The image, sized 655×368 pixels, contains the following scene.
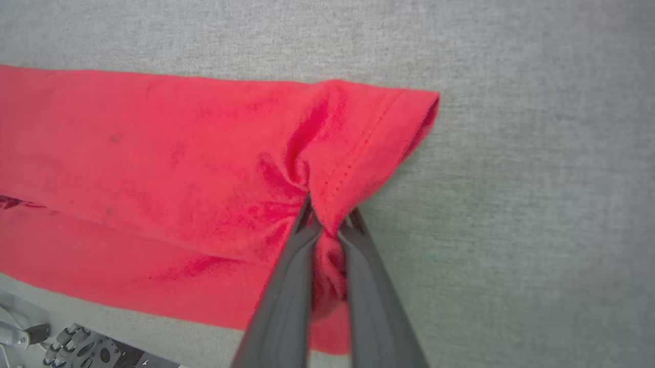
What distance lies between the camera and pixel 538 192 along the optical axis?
103 mm

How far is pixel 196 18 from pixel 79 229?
0.155 metres

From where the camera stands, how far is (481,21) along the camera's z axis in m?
0.109

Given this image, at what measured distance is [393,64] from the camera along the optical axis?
0.116 m

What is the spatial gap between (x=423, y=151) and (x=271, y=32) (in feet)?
0.322

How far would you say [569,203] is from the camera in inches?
3.96

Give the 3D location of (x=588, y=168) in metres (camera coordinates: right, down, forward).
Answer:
(0.109, -0.005, 0.099)

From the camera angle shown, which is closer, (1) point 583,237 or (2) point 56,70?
(1) point 583,237

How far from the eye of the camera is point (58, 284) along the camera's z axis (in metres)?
0.171

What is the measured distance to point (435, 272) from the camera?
0.113 m

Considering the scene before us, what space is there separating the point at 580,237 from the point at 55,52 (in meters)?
0.330

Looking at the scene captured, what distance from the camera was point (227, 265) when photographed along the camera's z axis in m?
0.138

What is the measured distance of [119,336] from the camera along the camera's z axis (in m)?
0.174

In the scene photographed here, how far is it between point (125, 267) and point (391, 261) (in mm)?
162

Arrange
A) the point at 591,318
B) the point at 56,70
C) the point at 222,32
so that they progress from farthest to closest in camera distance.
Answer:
the point at 56,70 → the point at 222,32 → the point at 591,318

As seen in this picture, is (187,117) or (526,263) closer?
(526,263)

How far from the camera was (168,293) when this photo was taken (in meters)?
0.152

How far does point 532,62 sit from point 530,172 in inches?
1.88

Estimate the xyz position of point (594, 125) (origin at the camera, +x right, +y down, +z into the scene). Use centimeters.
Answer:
(11.2, -2.3, 9.9)

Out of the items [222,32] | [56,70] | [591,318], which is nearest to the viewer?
[591,318]

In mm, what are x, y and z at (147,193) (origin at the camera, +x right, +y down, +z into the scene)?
(-101, 7, 140)

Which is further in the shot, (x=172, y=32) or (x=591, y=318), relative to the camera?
(x=172, y=32)

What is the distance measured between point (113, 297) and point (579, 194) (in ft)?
0.870
